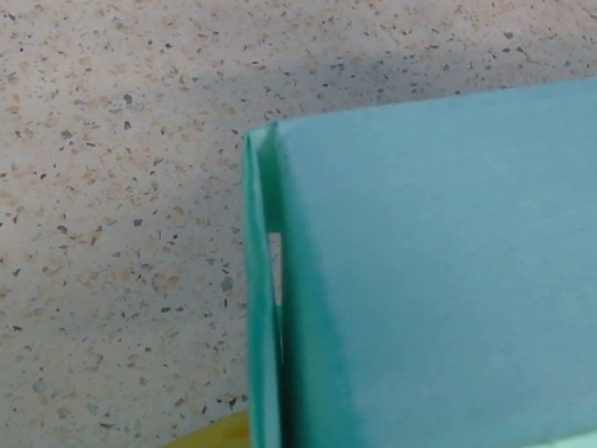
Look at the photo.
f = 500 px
Which object, the spot at 230,338 or the spot at 1,1, has more distance to the camera?
Answer:
When the spot at 230,338 and the spot at 1,1 are compared by camera distance, the farther is the spot at 1,1.
In the actual world, the spot at 230,338 is how far from the spot at 75,269? Answer in inches.
Answer:
Measured in 3D, the distance from the spot at 230,338 to the spot at 75,269 is 2 inches.
Could you work out the distance between the spot at 1,1 and the spot at 398,87? Answer in inches.
Answer:
The 3D distance between the spot at 1,1 and the spot at 398,87 comes to 7 inches.
